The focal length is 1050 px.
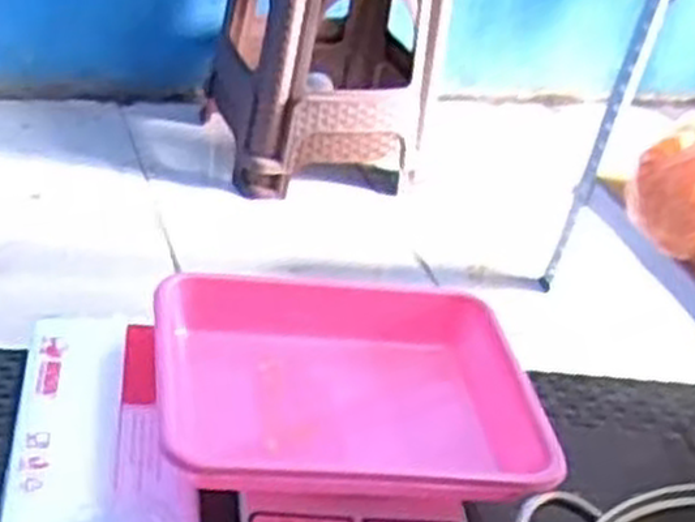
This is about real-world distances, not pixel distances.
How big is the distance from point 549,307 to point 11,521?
1.23 meters

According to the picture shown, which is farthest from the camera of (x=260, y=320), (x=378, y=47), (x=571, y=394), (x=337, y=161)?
(x=378, y=47)

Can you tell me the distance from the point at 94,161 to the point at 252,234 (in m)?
0.34

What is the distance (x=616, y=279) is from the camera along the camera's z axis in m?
1.59

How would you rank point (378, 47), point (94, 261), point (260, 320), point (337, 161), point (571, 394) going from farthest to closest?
point (378, 47) → point (337, 161) → point (94, 261) → point (571, 394) → point (260, 320)

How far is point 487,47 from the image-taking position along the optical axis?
7.662ft

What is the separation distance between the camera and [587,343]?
5.255ft

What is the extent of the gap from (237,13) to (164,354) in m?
1.42

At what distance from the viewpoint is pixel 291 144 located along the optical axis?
5.847 ft

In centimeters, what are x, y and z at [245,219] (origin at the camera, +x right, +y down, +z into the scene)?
(-17.0, -6.8, 175.2)

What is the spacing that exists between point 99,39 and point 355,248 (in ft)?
2.29

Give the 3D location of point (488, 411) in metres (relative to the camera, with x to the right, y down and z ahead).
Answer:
(0.084, 0.091, 0.641)

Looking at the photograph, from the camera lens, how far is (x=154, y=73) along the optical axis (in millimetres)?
2087

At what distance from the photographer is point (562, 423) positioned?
72.1 cm

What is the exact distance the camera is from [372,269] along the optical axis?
5.672 feet

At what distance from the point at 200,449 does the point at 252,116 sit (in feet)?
4.20

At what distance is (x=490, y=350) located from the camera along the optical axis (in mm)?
667

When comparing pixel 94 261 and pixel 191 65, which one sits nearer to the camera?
pixel 94 261

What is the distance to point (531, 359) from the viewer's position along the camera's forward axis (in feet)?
5.44

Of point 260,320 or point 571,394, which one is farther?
point 571,394

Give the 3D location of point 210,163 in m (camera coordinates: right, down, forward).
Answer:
(-0.275, -0.195, 2.104)

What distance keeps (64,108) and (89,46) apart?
0.428 feet
